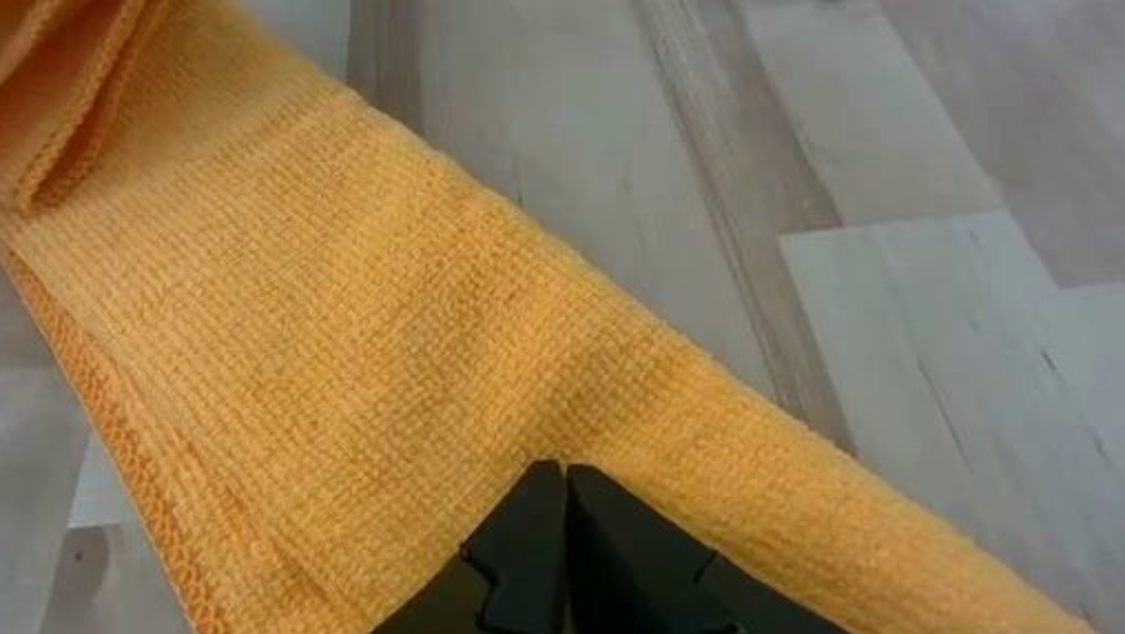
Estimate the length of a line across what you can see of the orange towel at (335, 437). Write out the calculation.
Real size ≈ 8.9 cm
Edges: (195, 628), (508, 203)
Apparent size = sqrt((508 - 195)^2 + (628 - 203)^2) = 528 px
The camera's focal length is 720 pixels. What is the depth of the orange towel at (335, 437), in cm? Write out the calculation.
Depth = focal length * real size / apparent size = 720 * 8.9 / 528 = 12.1 cm
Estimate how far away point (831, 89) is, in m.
0.157
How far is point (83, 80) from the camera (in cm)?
15.1
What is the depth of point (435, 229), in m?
0.135
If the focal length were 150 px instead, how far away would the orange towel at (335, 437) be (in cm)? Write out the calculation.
Depth = focal length * real size / apparent size = 150 * 8.9 / 528 = 2.5 cm
